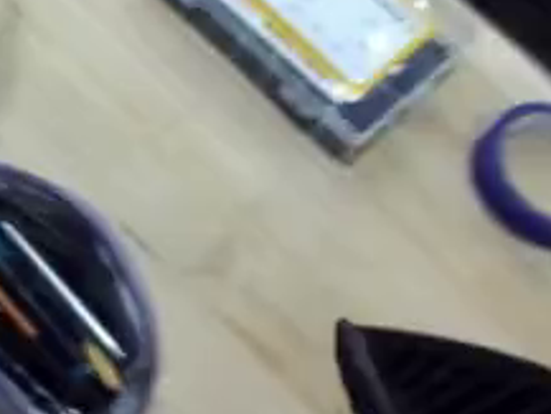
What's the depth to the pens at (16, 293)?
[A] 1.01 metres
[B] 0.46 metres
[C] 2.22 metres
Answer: [B]
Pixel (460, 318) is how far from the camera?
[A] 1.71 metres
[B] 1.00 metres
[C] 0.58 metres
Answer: [C]
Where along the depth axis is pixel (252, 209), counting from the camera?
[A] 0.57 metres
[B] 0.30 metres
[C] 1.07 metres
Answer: [A]
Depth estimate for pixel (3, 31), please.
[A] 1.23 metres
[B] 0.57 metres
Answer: [B]
